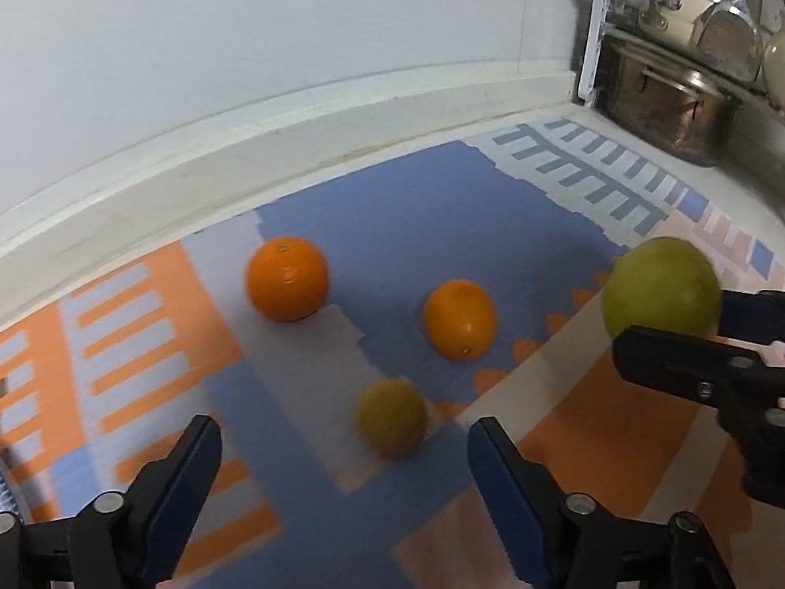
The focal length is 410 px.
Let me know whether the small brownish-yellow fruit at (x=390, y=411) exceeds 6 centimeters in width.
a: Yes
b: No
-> b
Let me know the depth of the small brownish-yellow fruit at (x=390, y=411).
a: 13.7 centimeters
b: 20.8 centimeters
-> a
